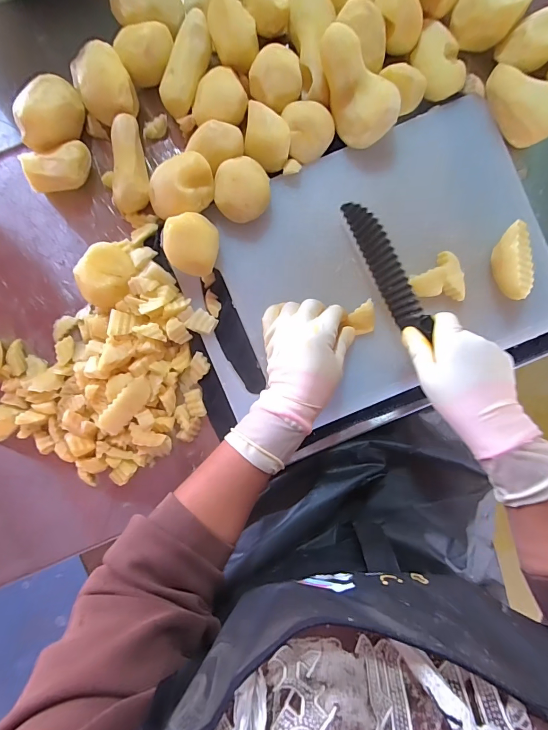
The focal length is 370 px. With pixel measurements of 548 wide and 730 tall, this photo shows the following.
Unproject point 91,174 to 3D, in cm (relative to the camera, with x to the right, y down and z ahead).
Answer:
(-20.7, -21.7, 42.6)

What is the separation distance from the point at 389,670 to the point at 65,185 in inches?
20.12

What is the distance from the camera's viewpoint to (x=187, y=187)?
0.362 meters

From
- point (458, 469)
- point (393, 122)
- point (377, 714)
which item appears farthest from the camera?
point (458, 469)

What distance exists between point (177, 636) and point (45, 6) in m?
0.655

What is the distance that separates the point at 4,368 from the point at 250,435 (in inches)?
11.80

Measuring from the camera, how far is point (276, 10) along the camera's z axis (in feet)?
1.239

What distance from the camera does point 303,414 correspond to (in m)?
0.343

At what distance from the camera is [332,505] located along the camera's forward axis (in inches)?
16.47

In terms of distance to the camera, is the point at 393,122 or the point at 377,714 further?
the point at 393,122

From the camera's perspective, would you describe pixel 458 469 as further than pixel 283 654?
Yes

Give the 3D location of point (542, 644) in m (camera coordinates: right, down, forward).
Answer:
(0.172, 0.179, 0.240)

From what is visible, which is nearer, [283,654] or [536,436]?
[283,654]

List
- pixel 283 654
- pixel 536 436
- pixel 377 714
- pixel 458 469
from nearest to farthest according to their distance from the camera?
1. pixel 377 714
2. pixel 283 654
3. pixel 536 436
4. pixel 458 469

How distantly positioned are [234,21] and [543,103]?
31.0cm

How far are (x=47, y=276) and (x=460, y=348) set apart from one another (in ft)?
1.467

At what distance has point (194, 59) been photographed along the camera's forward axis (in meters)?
0.383

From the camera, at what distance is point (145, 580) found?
0.930 ft

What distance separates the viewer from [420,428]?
1.427 ft

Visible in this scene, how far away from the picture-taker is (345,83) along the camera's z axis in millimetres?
371

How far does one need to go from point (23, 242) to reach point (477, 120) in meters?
0.519

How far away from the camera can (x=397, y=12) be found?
1.213ft

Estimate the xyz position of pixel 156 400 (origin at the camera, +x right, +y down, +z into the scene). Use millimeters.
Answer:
(-134, 40, 425)
